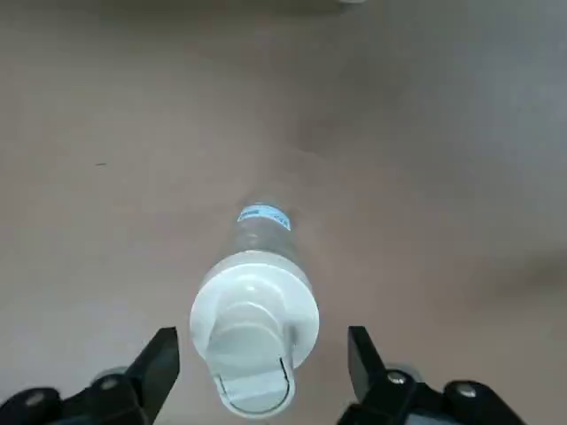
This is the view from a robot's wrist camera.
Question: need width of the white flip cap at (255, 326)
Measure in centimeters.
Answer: around 5.7 centimeters

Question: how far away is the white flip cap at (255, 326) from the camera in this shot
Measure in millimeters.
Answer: around 119 millimeters

